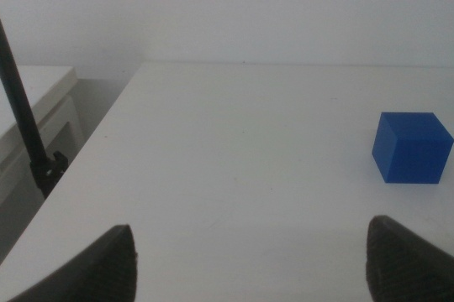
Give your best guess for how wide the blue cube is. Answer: 7.4 cm.
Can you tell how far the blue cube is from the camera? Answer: 33.7 cm.
